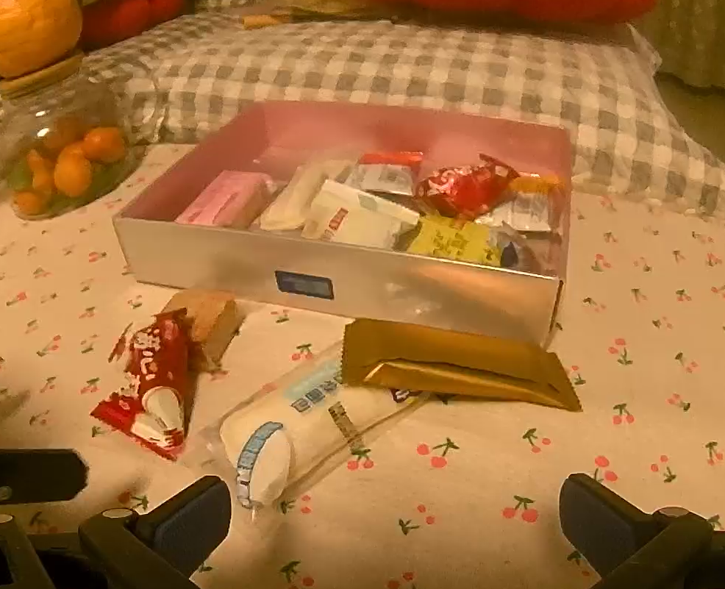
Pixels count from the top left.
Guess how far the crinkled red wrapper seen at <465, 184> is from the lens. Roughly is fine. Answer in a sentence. The crinkled red wrapper seen at <465, 184> sits about 33 cm away.
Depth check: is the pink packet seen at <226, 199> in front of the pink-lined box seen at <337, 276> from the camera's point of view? no
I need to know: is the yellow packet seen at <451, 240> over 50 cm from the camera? no
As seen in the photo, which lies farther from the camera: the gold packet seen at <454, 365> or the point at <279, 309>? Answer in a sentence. I'd go with the point at <279, 309>.
